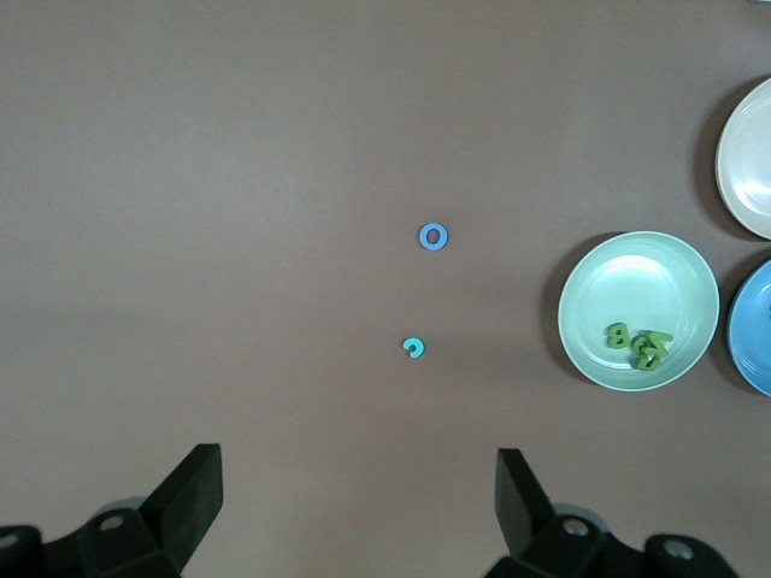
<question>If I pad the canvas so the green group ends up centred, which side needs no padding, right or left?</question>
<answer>left</answer>
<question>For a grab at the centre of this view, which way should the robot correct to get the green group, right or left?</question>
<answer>right</answer>
